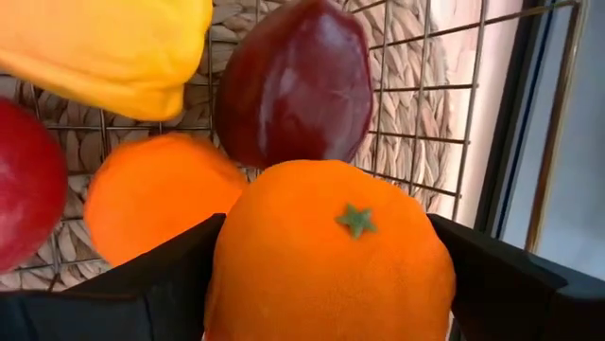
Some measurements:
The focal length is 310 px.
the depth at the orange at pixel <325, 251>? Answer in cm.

Around 7 centimetres.

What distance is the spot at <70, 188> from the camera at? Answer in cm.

17 centimetres.

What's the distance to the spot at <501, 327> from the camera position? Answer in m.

Maybe 0.07 metres.

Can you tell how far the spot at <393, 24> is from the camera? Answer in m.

It's roughly 0.22 metres from the lens.

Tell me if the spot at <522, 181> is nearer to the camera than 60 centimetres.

Yep.

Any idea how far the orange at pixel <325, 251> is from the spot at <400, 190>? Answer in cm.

roughly 3 centimetres

